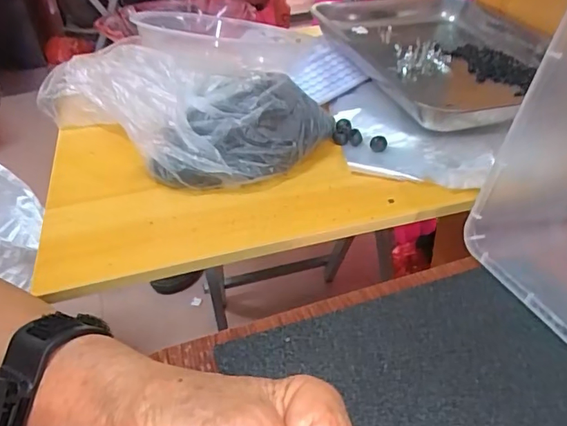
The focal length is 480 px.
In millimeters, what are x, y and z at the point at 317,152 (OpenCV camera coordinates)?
(36, -64, 508)

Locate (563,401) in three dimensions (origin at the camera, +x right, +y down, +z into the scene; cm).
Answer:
(16.0, 10.8, 27.3)

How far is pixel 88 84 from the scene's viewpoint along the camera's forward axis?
419 millimetres

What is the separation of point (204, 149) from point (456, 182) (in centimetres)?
24.0

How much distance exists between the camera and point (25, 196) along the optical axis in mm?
709

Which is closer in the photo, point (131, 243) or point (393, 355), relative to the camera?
point (393, 355)

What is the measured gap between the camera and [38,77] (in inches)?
86.48

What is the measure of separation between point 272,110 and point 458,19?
0.451 m

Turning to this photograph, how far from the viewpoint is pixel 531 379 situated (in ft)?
0.934

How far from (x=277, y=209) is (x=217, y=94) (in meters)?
0.152

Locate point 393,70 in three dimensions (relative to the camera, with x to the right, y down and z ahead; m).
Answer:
(0.139, -0.179, 0.599)

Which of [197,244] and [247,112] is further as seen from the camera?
[247,112]

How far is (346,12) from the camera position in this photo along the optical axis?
0.716 m

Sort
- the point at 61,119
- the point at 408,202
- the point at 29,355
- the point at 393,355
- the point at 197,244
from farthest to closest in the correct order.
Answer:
1. the point at 61,119
2. the point at 408,202
3. the point at 197,244
4. the point at 393,355
5. the point at 29,355

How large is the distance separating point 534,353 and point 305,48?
514 millimetres

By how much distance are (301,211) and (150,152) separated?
0.148 meters

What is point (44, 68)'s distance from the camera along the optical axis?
2.229 m

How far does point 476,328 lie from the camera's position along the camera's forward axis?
0.316 meters

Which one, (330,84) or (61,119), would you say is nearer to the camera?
(61,119)

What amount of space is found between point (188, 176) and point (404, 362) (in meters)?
0.258

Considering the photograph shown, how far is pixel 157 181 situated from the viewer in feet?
1.554

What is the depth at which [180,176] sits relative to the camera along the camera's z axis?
0.450 m

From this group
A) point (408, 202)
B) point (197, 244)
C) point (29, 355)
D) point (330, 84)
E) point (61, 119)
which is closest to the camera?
point (29, 355)
